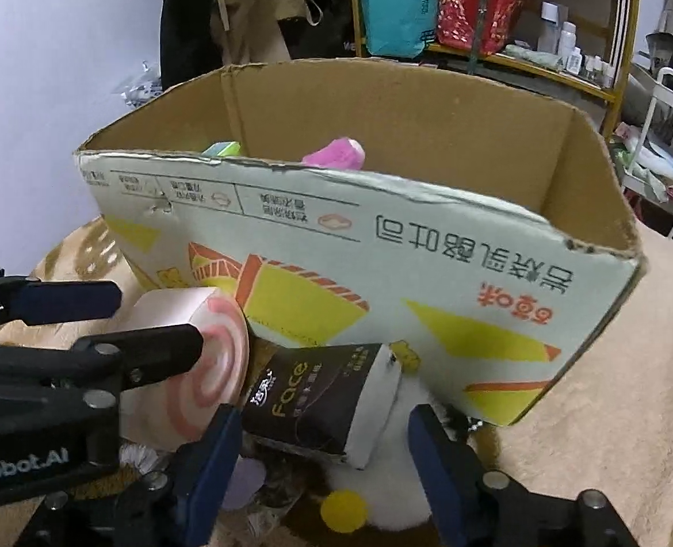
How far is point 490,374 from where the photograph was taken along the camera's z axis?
0.398 ft

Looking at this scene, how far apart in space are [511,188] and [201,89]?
21.9 centimetres

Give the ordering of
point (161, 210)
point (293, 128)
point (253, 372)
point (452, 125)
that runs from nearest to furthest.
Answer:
point (161, 210), point (253, 372), point (452, 125), point (293, 128)

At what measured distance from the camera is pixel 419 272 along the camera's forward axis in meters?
0.103

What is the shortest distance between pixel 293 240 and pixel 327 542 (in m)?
0.128

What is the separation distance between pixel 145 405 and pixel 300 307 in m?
0.074

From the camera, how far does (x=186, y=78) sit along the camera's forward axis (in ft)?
2.533

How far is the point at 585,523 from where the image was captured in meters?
0.049

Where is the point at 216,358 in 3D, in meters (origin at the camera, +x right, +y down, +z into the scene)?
(-0.051, 0.036, 0.143)

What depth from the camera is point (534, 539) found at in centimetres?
4.8

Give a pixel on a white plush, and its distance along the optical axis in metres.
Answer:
[384,490], 0.109 metres

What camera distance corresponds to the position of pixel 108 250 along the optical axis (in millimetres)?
284

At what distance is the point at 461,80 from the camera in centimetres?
17.7

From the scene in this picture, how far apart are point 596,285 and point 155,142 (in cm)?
23.6

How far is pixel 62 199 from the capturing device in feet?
2.686

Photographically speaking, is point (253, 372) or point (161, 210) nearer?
point (161, 210)

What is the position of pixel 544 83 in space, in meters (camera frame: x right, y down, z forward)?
(0.526, -0.505, 0.698)

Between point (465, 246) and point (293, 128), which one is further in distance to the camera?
point (293, 128)
